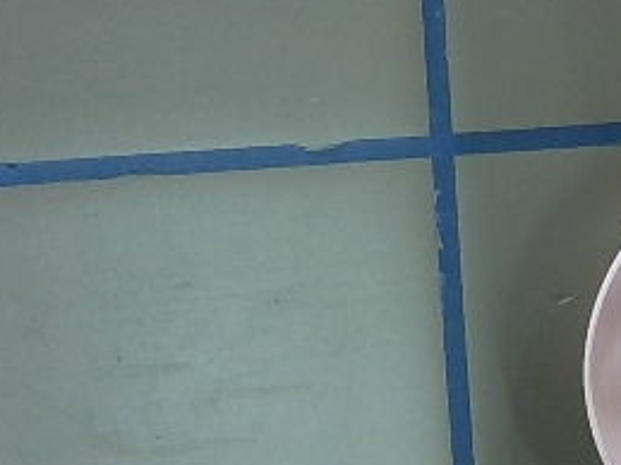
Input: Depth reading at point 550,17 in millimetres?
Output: 479 mm
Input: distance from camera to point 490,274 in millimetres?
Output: 494 mm
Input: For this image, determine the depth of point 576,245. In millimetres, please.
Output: 488 mm
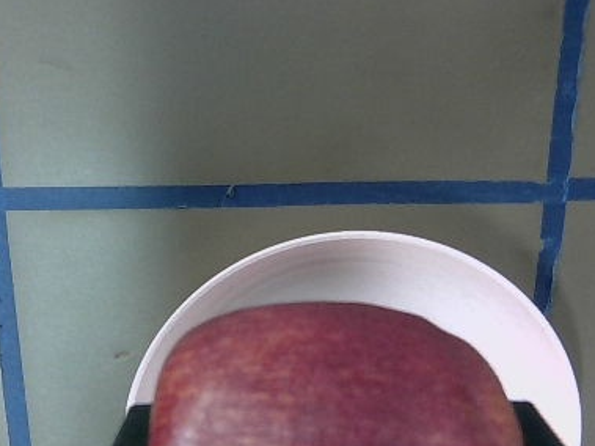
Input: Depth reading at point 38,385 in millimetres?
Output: 328 mm
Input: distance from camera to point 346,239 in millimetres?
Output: 290 mm
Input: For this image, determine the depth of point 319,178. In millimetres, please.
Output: 311 mm
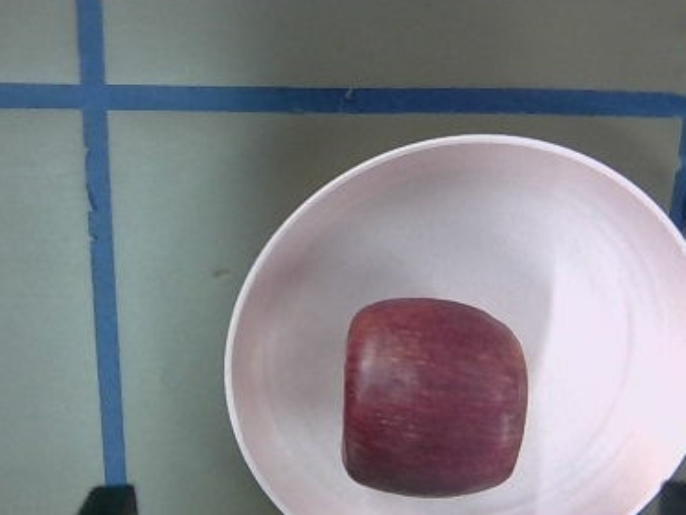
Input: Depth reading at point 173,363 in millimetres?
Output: 370 mm
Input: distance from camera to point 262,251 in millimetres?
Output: 326 mm
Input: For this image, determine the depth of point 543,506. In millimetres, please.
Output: 381 mm
